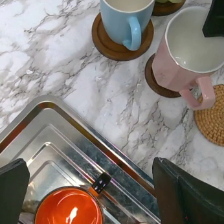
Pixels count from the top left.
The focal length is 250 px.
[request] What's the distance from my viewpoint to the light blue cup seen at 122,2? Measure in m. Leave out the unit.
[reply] 0.434
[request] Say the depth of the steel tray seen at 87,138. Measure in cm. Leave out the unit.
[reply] 41.3
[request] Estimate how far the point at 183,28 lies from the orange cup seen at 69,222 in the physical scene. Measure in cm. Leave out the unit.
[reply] 30.4
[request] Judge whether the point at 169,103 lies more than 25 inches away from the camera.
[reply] No
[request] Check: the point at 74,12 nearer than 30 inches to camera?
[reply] Yes
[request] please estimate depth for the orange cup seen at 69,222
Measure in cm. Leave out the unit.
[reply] 34.5
